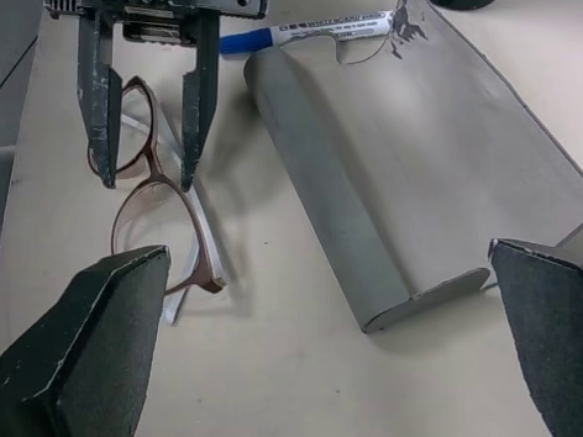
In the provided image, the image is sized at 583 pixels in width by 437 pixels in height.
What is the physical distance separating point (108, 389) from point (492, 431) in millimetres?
161

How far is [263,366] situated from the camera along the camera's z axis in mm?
196

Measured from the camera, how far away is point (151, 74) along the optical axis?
0.282 metres

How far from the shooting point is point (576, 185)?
0.628 feet

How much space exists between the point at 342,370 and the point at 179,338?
2.63 inches

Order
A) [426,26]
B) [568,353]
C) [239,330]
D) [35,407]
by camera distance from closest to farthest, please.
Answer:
[35,407] < [568,353] < [239,330] < [426,26]

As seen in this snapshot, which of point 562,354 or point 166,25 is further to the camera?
point 166,25

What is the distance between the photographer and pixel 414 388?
0.633ft

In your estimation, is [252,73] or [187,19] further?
[252,73]

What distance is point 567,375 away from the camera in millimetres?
80

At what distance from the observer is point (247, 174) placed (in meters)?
0.244

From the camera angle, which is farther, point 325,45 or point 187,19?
point 325,45

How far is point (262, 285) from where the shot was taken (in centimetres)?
21.4

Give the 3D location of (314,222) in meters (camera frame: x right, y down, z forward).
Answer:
(0.010, 0.002, 0.223)

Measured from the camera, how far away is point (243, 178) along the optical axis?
0.798 ft

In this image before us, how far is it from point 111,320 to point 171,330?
134 millimetres

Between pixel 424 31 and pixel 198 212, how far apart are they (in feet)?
0.506

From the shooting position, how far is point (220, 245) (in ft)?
0.731

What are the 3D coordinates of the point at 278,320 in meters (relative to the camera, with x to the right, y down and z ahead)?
(-0.005, 0.043, 0.206)

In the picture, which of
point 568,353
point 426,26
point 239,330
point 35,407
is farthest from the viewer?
point 426,26

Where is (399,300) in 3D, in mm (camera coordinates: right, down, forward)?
(42, 32, 195)

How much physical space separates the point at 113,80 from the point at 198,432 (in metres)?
0.147

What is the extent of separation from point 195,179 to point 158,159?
2.3 centimetres
